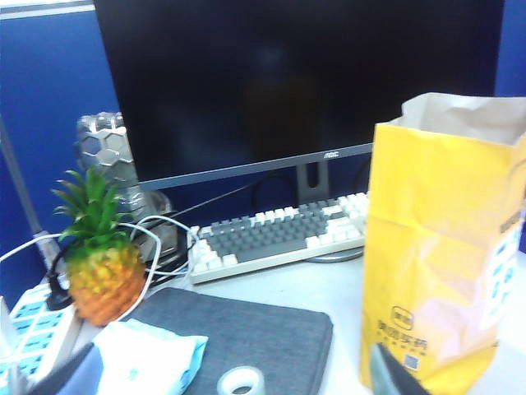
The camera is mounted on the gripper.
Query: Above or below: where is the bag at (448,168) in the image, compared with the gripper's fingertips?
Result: In the image, the bag at (448,168) is above the gripper's fingertips.
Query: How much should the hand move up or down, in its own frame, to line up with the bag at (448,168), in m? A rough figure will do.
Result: Go 0.03 meters down.
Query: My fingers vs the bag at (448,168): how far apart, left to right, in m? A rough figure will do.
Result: I'd say 0.13 meters to the right.
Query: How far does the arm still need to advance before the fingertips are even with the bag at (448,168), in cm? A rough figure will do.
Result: 17 centimeters ahead.
